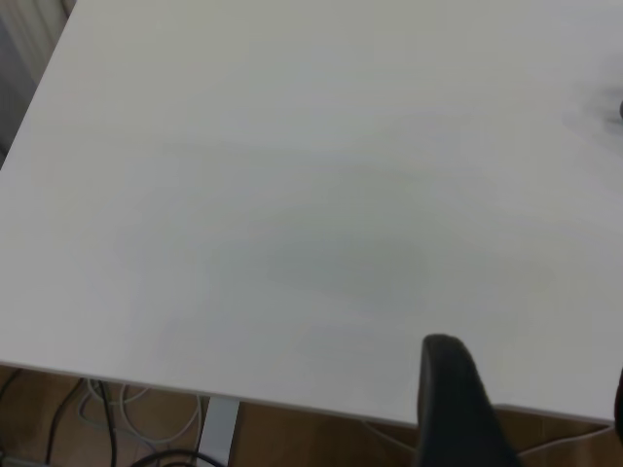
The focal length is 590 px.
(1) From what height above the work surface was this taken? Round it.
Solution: It's 46 centimetres up.
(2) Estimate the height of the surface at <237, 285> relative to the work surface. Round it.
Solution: It's 0 centimetres up.
